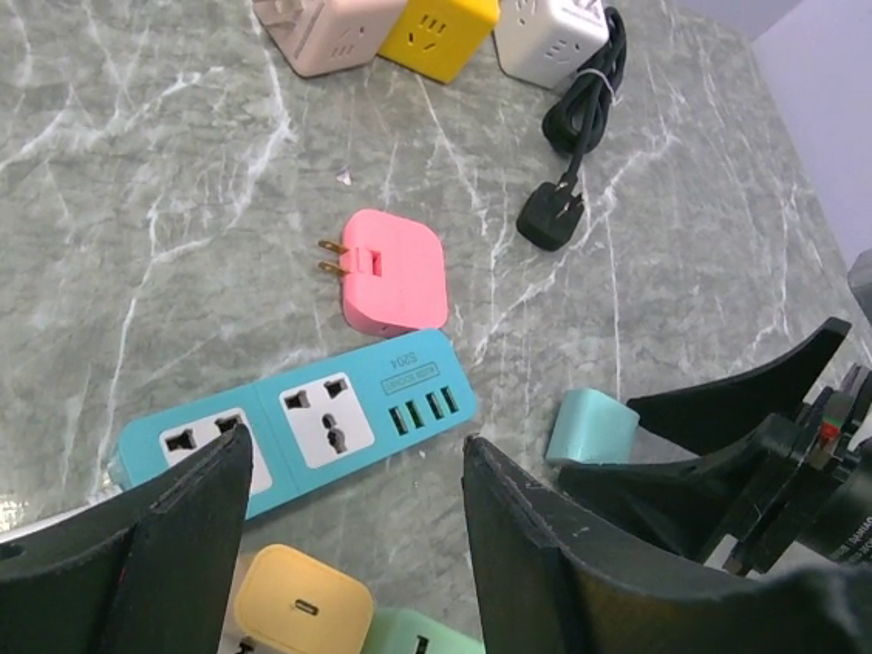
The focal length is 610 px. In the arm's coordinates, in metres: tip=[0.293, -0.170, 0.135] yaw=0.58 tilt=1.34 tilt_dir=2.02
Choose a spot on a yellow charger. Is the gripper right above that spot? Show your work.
Yellow charger: pixel (297, 606)
Where the gripper would land: (221, 524)
Offset right in the picture ≈ 0.007 m
Offset up in the picture ≈ -0.035 m
Picture right, in the arm's axes = (cos(yaw), sin(yaw)) = (cos(0.58), sin(0.58)) = (0.836, 0.548)
Picture up, in the arm's axes = (-sin(yaw), cos(yaw)) = (-0.548, 0.836)
Move = offset right × picture right + offset up × picture up = 0.007 × (0.836, 0.548) + (-0.035) × (-0.548, 0.836) = (0.025, -0.025) m
Target = tip + move = (0.293, -0.170) + (0.025, -0.025) = (0.318, -0.195) m
Length of the move = √(0.025² + (-0.025)²) = 0.035 m
Lined up (within 0.02 m)? 0.035 ≥ 0.02, so no
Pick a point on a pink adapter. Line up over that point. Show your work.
Pink adapter: pixel (390, 263)
Where the gripper would land: (221, 524)
Offset right in the picture ≈ 0.065 m
Offset up in the picture ≈ 0.136 m
Picture right, in the arm's axes = (cos(yaw), sin(yaw)) = (cos(0.58), sin(0.58)) = (0.836, 0.548)
Picture up, in the arm's axes = (-sin(yaw), cos(yaw)) = (-0.548, 0.836)
Move = offset right × picture right + offset up × picture up = 0.065 × (0.836, 0.548) + 0.136 × (-0.548, 0.836) = (-0.020, 0.149) m
Target = tip + move = (0.293, -0.170) + (-0.020, 0.149) = (0.273, -0.021) m
Length of the move = √((-0.020)² + 0.149²) = 0.150 m
Lined up before the move (within 0.02 m)? 0.150 ≥ 0.02, so no
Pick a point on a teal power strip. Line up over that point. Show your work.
Teal power strip: pixel (325, 418)
Where the gripper would land: (221, 524)
Offset right in the picture ≈ 0.032 m
Offset up in the picture ≈ 0.043 m
Picture right, in the arm's axes = (cos(yaw), sin(yaw)) = (cos(0.58), sin(0.58)) = (0.836, 0.548)
Picture up, in the arm's axes = (-sin(yaw), cos(yaw)) = (-0.548, 0.836)
Move = offset right × picture right + offset up × picture up = 0.032 × (0.836, 0.548) + 0.043 × (-0.548, 0.836) = (0.003, 0.053) m
Target = tip + move = (0.293, -0.170) + (0.003, 0.053) = (0.296, -0.117) m
Length of the move = √(0.003² + 0.053²) = 0.053 m
Lined up before the move (within 0.02 m)? 0.053 ≥ 0.02, so no
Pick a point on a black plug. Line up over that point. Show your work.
Black plug: pixel (552, 212)
Where the gripper would land: (221, 524)
Offset right in the picture ≈ 0.178 m
Offset up in the picture ≈ 0.208 m
Picture right, in the arm's axes = (cos(yaw), sin(yaw)) = (cos(0.58), sin(0.58)) = (0.836, 0.548)
Picture up, in the arm's axes = (-sin(yaw), cos(yaw)) = (-0.548, 0.836)
Move = offset right × picture right + offset up × picture up = 0.178 × (0.836, 0.548) + 0.208 × (-0.548, 0.836) = (0.035, 0.271) m
Target = tip + move = (0.293, -0.170) + (0.035, 0.271) = (0.328, 0.101) m
Length of the move = √(0.035² + 0.271²) = 0.273 m
Lined up before the move (within 0.02 m)? 0.273 ≥ 0.02, so no
